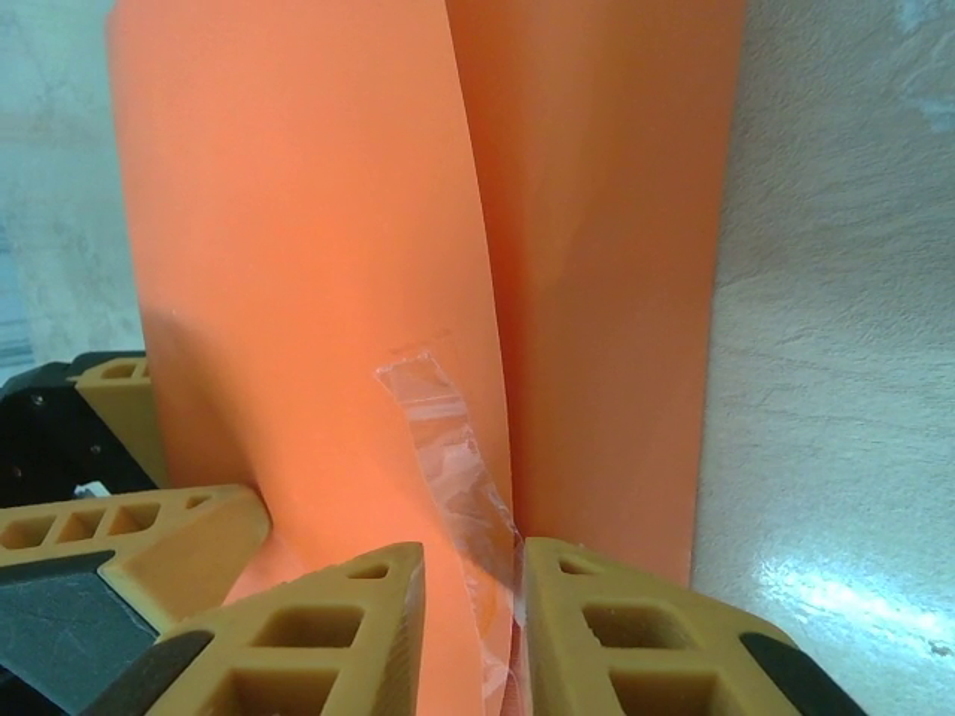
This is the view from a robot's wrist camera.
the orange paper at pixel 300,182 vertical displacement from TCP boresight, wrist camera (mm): 52 up
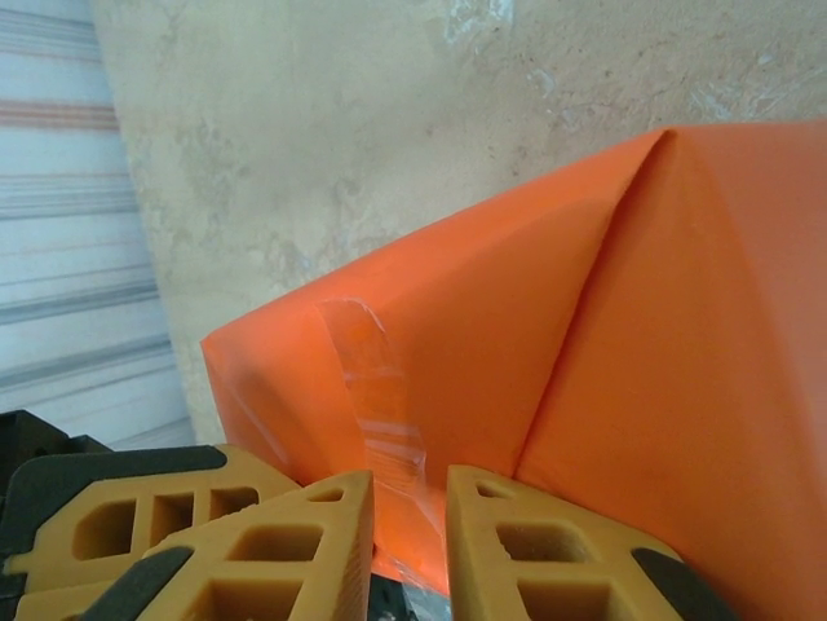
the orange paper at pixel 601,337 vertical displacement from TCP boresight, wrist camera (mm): 39 up
